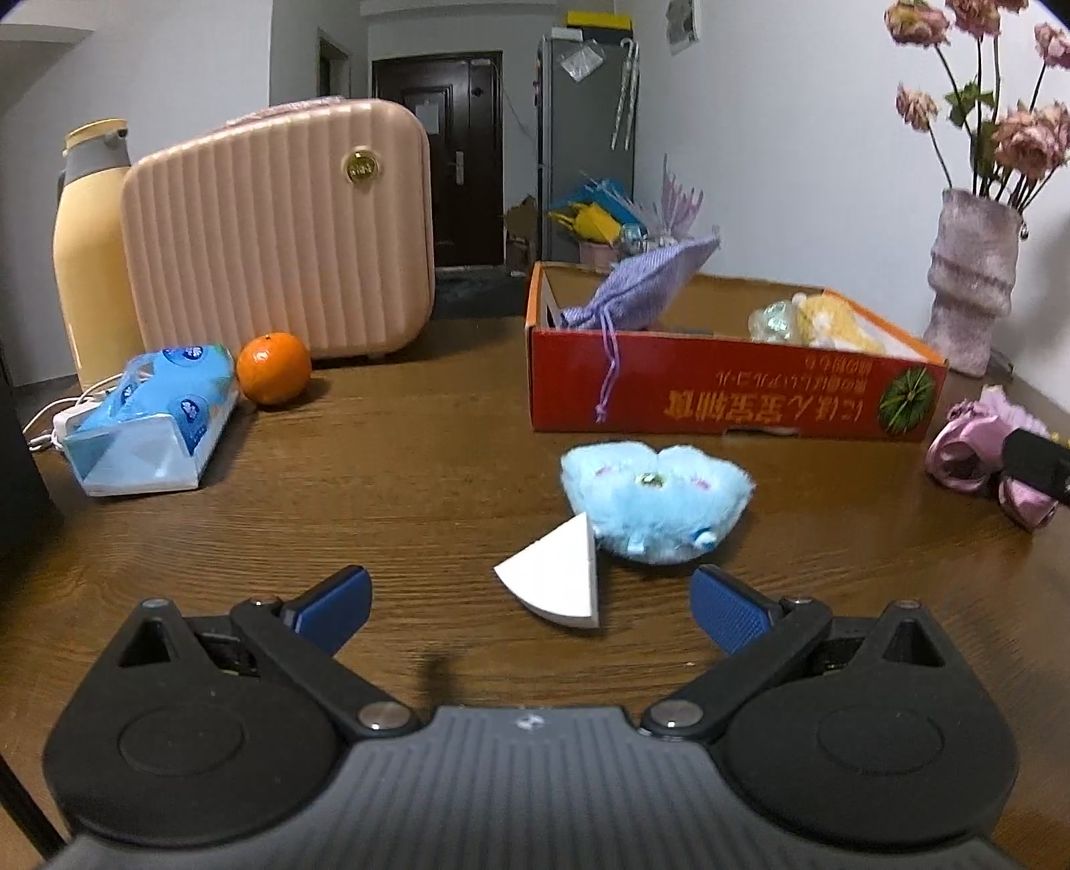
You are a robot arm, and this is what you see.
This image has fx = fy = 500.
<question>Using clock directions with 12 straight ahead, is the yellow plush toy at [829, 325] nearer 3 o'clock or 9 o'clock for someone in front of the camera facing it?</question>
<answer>9 o'clock</answer>
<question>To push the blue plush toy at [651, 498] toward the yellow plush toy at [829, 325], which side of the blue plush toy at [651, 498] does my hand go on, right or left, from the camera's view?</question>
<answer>left</answer>
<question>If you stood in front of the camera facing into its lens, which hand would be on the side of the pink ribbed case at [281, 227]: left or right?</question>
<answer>right</answer>
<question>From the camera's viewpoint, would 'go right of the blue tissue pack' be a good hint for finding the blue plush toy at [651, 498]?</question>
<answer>yes</answer>
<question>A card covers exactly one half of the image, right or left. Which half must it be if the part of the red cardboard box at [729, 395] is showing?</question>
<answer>left</answer>
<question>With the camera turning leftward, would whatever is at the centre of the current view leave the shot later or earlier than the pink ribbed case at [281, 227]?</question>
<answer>earlier</answer>
